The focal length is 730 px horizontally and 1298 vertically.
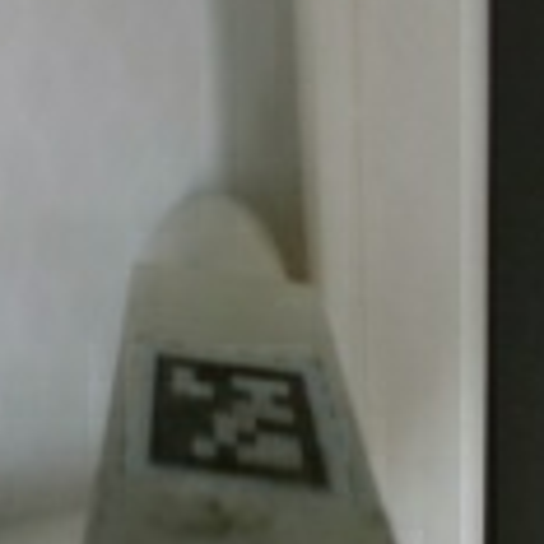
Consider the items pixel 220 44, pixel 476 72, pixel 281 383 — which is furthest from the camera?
pixel 220 44

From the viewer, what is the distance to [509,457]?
16.5cm

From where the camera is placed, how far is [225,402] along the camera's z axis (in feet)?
0.30

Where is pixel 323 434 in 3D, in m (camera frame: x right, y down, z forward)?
(0.006, 0.011, 0.091)

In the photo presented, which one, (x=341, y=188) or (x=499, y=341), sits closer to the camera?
(x=341, y=188)

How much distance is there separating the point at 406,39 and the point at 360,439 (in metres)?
0.04

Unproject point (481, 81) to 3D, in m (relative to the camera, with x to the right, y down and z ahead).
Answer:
(0.033, -0.017, 0.122)

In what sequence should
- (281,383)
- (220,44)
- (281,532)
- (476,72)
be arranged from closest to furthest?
(281,532) < (281,383) < (476,72) < (220,44)

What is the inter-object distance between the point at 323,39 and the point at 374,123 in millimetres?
11

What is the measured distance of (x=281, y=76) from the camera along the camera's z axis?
5.68 inches

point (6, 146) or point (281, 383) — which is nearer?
point (281, 383)

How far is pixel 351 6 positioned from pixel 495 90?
0.05m

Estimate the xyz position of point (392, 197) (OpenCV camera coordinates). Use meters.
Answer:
(0.020, -0.007, 0.124)

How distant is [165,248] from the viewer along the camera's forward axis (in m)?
0.14

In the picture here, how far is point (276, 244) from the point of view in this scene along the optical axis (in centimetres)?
14.8

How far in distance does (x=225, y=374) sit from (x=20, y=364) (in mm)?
67

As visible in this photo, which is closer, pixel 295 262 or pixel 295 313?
pixel 295 313

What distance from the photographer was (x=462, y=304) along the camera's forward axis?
0.420 feet

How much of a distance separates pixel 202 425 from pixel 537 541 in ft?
0.35

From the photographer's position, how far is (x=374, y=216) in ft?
0.41

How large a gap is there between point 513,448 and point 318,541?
10.1cm

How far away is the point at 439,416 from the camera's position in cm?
13.1

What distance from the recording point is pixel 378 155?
0.401 ft
